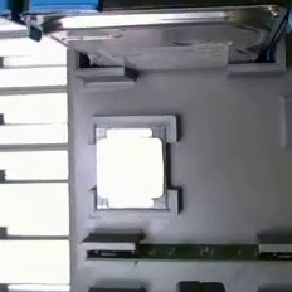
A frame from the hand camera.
- How far from the camera would you say the spot at pixel (x=273, y=4) is?
A. 17.1 cm
B. 11.9 cm
- A.
- How far from the spot at pixel (x=266, y=14) is the processor chip at (x=131, y=169)?
A. 7.8 cm
B. 16.0 cm
C. 22.9 cm
D. 11.2 cm
- B.
- the depth at the spot at pixel (x=166, y=126)?
A. 31.5 cm
B. 18.9 cm
- A.
